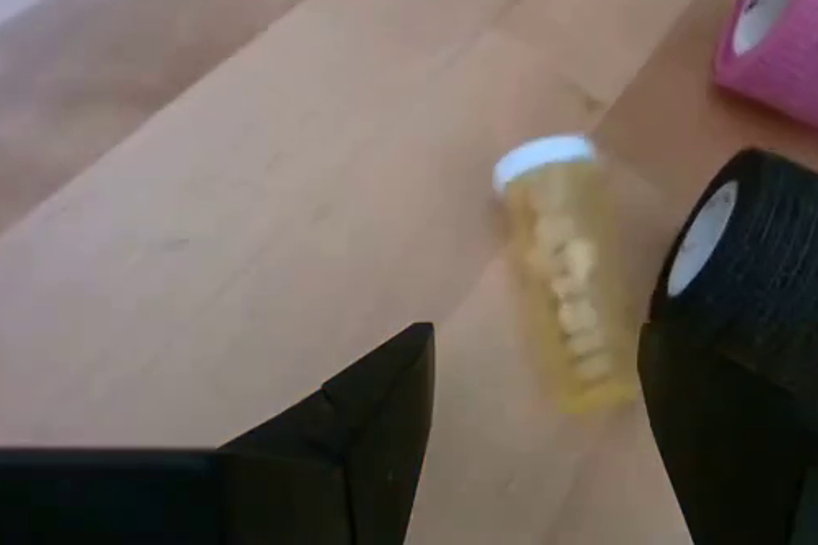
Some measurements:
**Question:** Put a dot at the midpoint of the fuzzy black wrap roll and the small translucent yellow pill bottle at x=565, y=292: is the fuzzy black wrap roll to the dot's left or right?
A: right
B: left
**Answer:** A: right

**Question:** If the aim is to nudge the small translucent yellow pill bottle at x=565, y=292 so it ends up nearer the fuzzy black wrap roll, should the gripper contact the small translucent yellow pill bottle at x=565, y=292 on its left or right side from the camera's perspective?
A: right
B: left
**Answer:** B: left

